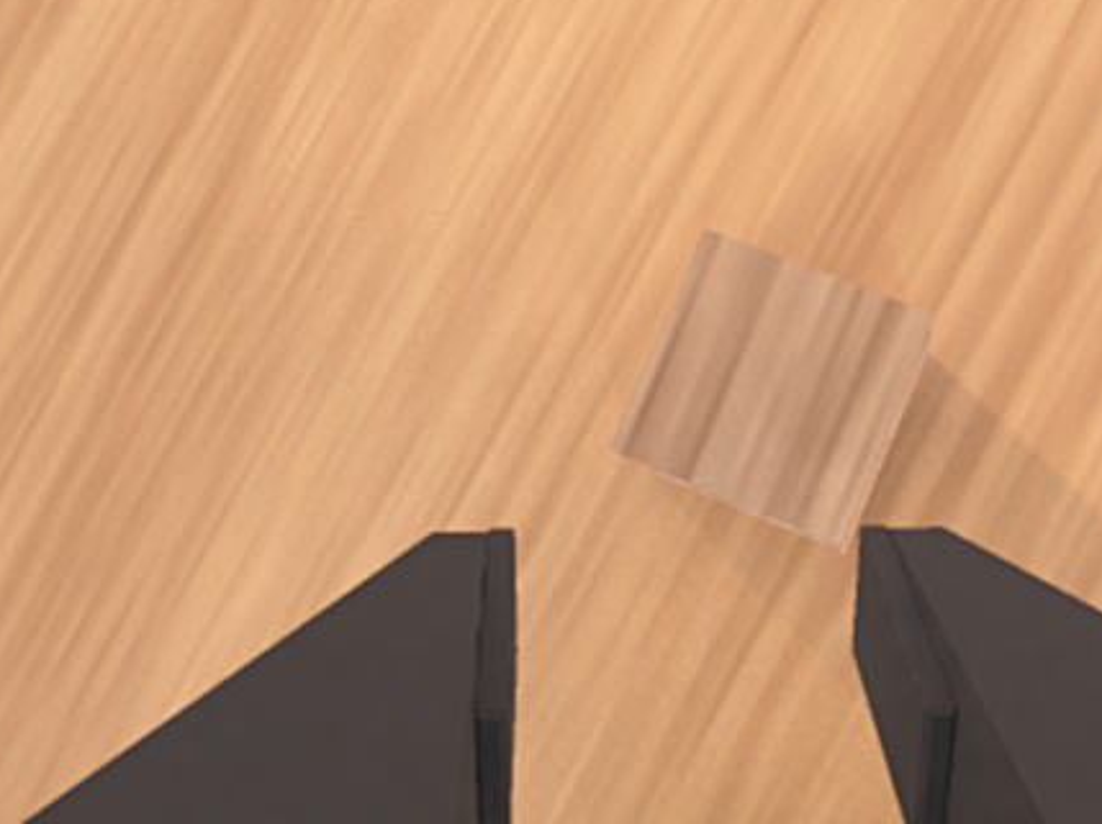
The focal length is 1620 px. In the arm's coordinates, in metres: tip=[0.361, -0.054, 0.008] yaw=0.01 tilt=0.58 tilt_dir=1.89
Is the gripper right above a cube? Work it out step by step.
Cube: pixel (774, 388)
Spot straight below the gripper: (731, 590)
Gap right in the image ≈ 0.006 m
Gap up in the image ≈ 0.018 m
Image right, in the arm's axes = (cos(yaw), sin(yaw)) = (cos(0.01), sin(0.01)) = (1.000, 0.010)
Image up, in the arm's axes = (-sin(yaw), cos(yaw)) = (-0.010, 1.000)
Move = gap right * image right + gap up * image up = 0.006 * (1.000, 0.010) + 0.018 * (-0.010, 1.000) = (0.006, 0.018) m
New position = tip + move = (0.361, -0.054) + (0.006, 0.018) = (0.367, -0.036) m
Distance to move = sqrt(0.006^2 + 0.018^2) = 0.019 m
Lined up (within 0.02 m)? 0.019 < 0.02, so yes
